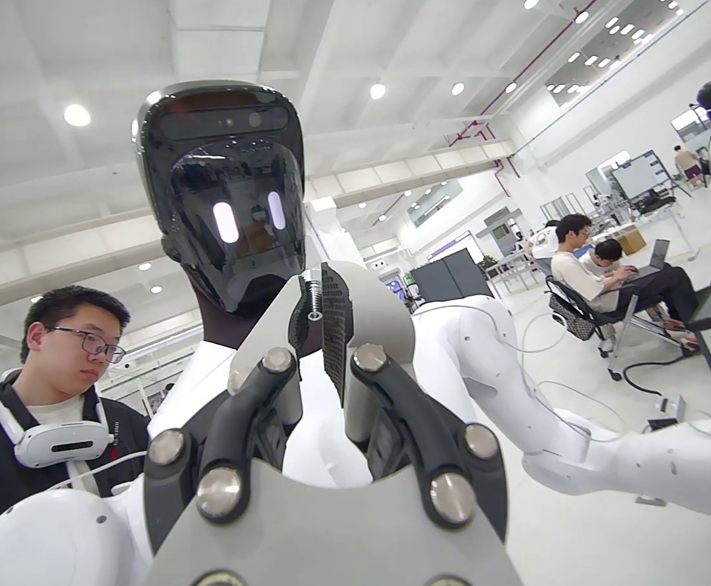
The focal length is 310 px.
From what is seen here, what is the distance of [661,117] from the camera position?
12.155 ft

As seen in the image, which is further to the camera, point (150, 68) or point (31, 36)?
point (150, 68)

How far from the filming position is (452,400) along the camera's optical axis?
0.887ft

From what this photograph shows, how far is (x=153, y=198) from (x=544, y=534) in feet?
6.209

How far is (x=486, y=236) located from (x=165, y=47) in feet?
18.394

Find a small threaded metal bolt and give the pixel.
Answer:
[311,293]

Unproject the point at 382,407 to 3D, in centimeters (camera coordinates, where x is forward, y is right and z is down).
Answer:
(8.1, 0.6, 3.0)

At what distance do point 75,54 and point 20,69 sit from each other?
417 mm

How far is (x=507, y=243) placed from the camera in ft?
18.667

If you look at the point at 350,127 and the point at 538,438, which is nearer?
the point at 538,438

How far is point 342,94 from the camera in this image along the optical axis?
3942mm

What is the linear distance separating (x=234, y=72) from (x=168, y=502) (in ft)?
12.478

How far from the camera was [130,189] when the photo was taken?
11.418ft

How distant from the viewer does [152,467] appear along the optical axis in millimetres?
65

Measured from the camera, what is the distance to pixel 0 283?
2.959 meters

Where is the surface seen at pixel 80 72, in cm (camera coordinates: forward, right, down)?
(227.5, -230.3, -184.8)

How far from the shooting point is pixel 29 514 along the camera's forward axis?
0.637 feet

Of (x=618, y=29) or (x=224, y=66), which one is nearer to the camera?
(x=224, y=66)
